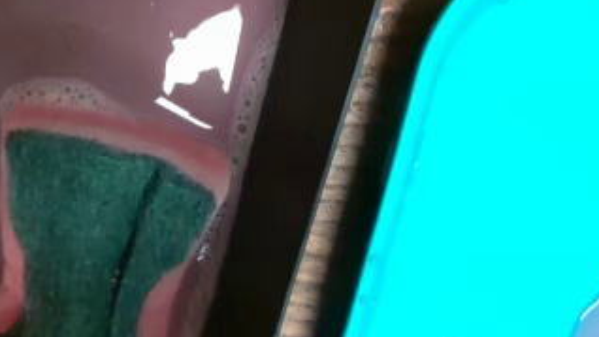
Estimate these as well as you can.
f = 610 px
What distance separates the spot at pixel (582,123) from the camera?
7.3 in or so.
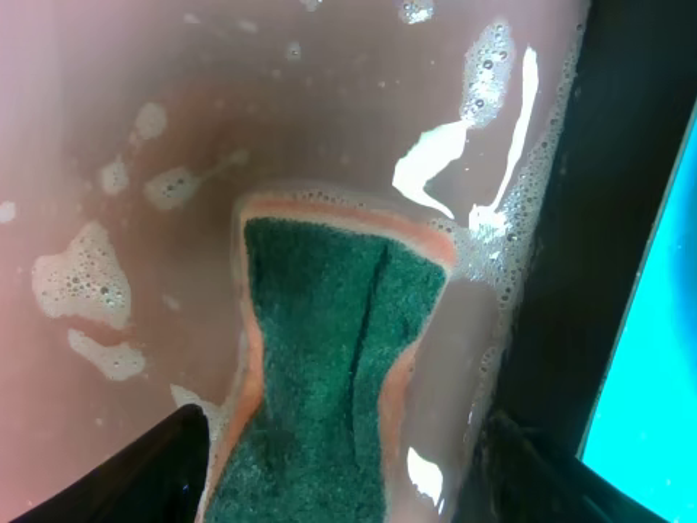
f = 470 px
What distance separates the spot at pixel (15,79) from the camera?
4.7 in or so.
